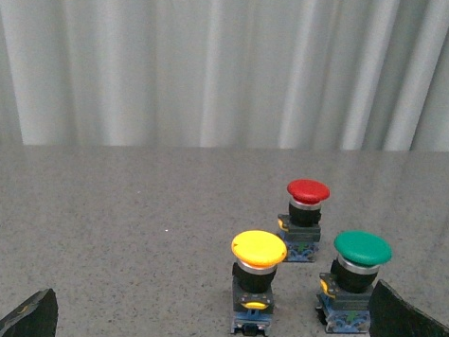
Q1. If the gripper visits the yellow button at x=258, y=248 and then comes home, is the homeward part of the trip rightward as seen from the wrist camera?
A1. no

Q2. If the picture were gradually cropped from its left side, which of the green button at x=367, y=250 or the yellow button at x=258, y=248 would survive longer?
A2. the green button

Q3. As the camera sees it, are both 'the gripper isn't left of the green button at x=367, y=250' and 'the green button at x=367, y=250 isn't right of the gripper' true?
A3. no

